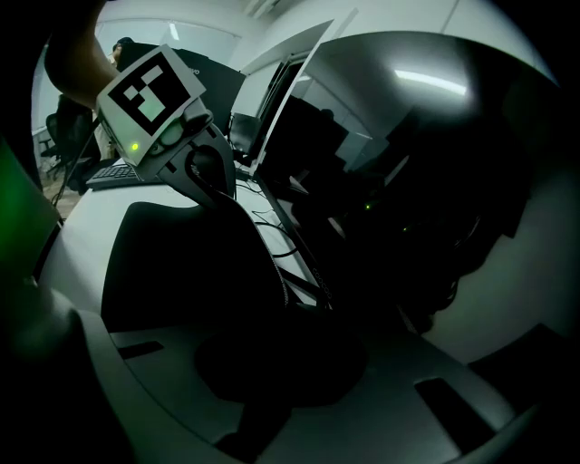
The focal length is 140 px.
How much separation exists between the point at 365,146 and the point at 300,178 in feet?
0.350

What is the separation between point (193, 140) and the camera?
0.122 m

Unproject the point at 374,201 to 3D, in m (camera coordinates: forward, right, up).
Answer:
(0.121, 0.085, 0.033)

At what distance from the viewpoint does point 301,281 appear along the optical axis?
0.916 ft

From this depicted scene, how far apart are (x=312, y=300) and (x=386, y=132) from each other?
297mm

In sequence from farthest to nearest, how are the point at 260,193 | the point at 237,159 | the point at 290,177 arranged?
the point at 237,159 > the point at 260,193 > the point at 290,177

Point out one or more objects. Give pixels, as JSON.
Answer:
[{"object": "dark mat", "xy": [196, 264]}]

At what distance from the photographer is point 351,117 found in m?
0.129

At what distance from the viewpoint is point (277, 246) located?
0.354m

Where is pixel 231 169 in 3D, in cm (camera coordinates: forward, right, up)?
(17.3, -8.0, 9.3)

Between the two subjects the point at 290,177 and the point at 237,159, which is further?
the point at 237,159

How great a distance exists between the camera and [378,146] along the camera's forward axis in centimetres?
11.1

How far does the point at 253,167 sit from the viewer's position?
1.962ft

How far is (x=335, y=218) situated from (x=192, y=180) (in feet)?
0.587

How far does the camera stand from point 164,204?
0.271 m

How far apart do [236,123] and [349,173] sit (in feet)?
3.530

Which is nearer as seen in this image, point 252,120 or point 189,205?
point 189,205

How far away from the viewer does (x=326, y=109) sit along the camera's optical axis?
155 millimetres
